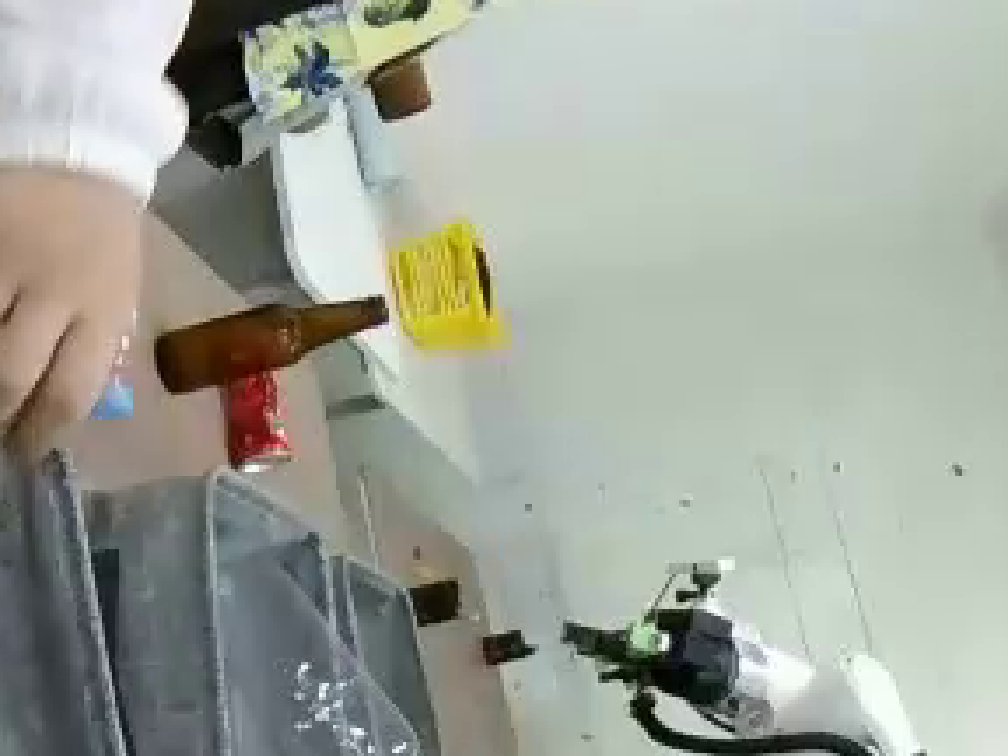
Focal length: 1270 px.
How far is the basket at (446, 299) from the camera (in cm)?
292.7
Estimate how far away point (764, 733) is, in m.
1.26
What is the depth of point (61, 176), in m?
0.43
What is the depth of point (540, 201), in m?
3.28
